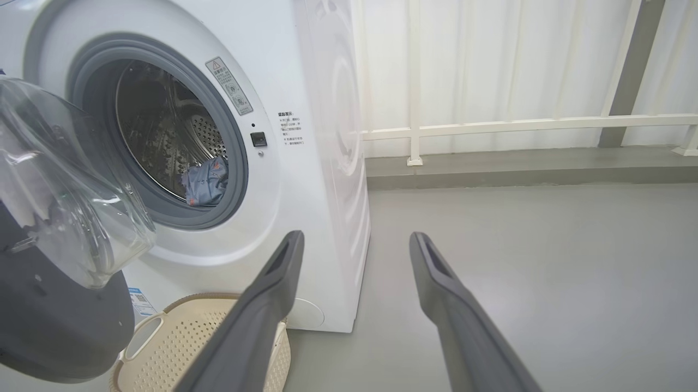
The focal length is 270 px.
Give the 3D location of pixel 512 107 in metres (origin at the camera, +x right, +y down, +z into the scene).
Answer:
(0.670, -0.354, 1.036)

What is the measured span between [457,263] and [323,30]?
64.4 cm

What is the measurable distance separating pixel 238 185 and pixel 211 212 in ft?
0.296

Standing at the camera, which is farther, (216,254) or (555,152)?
(555,152)

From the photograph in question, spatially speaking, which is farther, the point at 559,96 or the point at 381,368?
the point at 559,96

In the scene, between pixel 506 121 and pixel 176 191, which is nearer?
pixel 176 191

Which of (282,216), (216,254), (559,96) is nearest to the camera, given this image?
(282,216)

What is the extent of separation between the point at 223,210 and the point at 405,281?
1.554 ft

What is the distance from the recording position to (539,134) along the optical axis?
1127 mm

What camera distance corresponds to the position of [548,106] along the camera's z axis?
102.7 centimetres

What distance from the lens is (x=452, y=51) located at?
3.240 feet

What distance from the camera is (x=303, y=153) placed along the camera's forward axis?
1.238ft

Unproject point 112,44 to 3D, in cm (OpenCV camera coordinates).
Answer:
(-33.0, -21.7, 36.3)

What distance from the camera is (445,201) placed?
1.009 m

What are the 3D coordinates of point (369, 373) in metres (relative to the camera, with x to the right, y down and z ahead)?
(0.049, 0.337, 0.498)

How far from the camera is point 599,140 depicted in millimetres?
1101

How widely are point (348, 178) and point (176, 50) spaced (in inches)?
13.58

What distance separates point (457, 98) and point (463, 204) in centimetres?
44.1

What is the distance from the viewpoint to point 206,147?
75.0 cm

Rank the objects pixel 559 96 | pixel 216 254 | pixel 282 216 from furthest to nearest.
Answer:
pixel 559 96, pixel 216 254, pixel 282 216

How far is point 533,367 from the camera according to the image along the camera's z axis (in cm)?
45.8

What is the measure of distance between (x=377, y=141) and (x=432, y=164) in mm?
262

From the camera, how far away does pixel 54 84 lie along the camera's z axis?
1.344 feet
